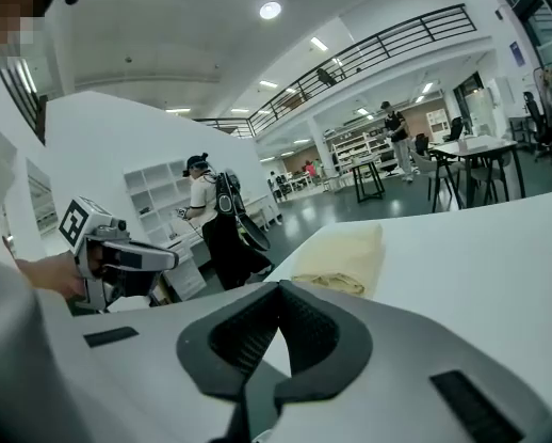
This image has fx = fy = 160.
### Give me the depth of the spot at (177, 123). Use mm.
2418 mm.

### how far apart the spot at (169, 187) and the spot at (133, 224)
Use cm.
They're about 78.8 cm apart.

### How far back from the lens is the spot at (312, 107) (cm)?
Roughly 397.9 cm from the viewpoint.

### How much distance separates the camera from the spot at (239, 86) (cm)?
The depth is 540.0 cm.

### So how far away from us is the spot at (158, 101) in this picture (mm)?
4742 mm or so.

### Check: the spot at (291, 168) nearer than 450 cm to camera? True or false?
False

